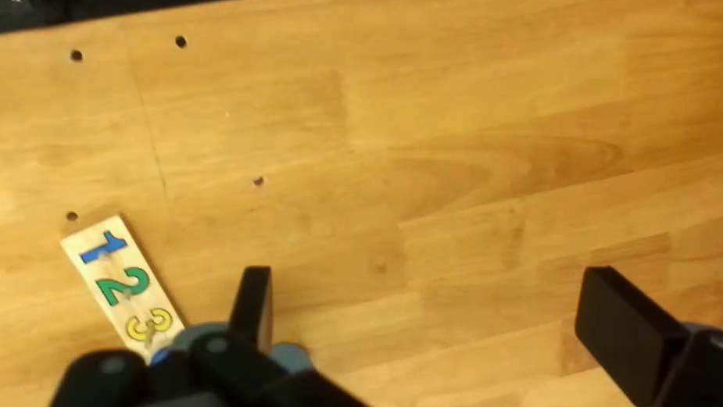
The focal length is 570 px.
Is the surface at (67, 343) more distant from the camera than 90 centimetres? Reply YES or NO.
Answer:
NO
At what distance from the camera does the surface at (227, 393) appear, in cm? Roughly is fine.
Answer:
It's roughly 10 centimetres from the lens.
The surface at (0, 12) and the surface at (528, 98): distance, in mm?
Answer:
The distance is about 452 millimetres.
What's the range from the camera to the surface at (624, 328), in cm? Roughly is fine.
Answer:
About 14 centimetres from the camera.
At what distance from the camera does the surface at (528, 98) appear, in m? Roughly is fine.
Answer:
Close to 0.55 metres.
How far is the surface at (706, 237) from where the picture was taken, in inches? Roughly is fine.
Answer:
Its depth is about 26 inches.
